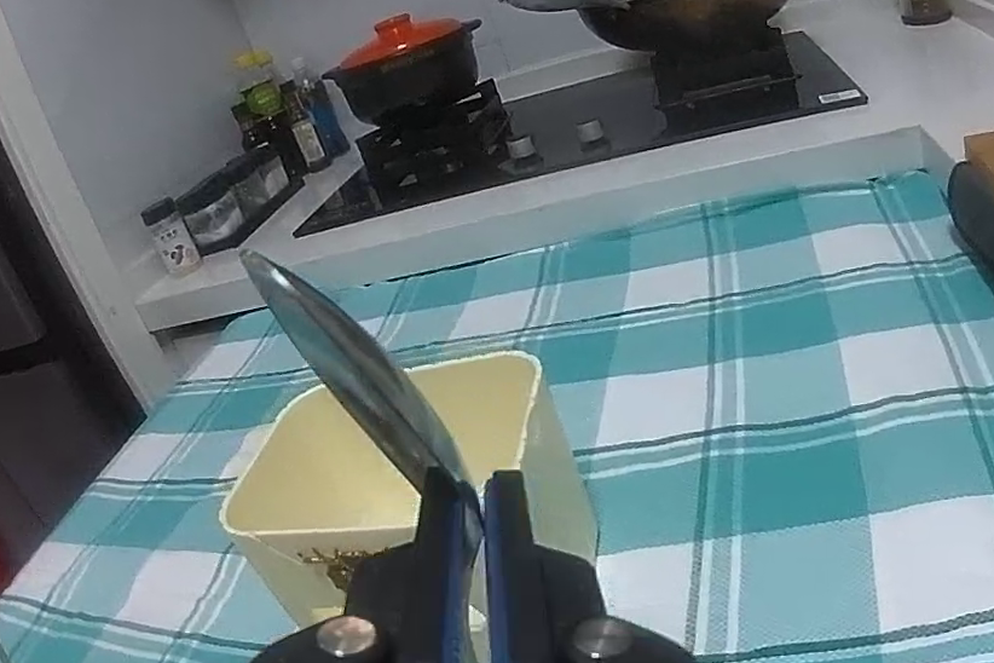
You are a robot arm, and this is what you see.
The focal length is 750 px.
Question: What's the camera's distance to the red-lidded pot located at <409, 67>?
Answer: 100.0 centimetres

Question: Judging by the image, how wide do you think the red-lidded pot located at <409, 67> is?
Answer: 20.3 centimetres

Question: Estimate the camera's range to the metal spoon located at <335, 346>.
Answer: 11.8 centimetres

